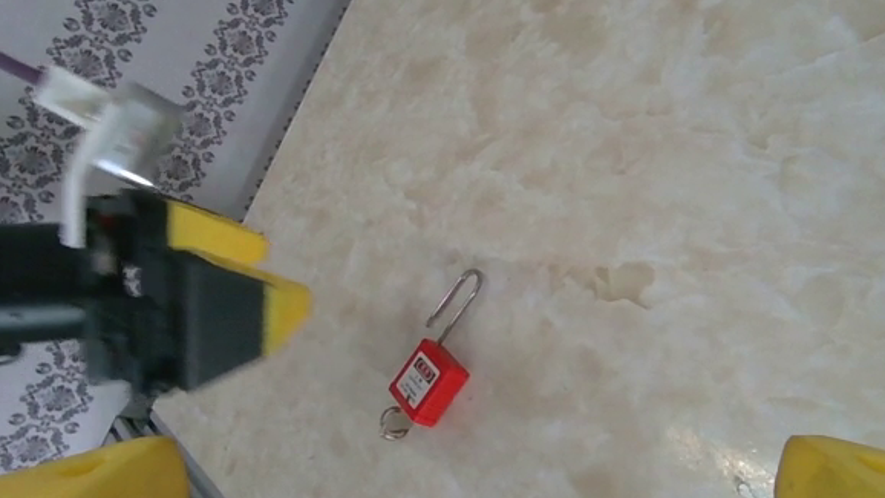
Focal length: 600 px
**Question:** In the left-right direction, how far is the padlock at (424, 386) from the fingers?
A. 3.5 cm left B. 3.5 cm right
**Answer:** A. 3.5 cm left

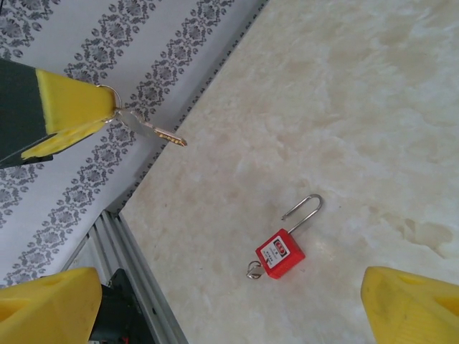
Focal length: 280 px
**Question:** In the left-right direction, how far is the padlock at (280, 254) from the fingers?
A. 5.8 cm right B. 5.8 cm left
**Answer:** A. 5.8 cm right

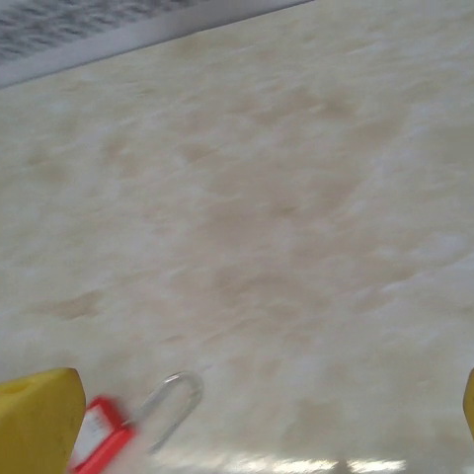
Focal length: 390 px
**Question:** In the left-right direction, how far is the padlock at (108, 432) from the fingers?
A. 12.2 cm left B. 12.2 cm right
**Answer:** A. 12.2 cm left

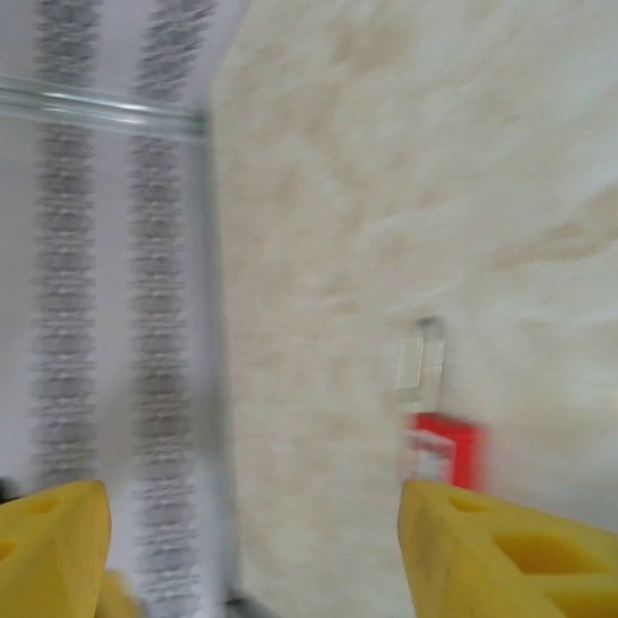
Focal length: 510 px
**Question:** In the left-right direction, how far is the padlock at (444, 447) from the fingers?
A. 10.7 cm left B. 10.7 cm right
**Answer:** B. 10.7 cm right

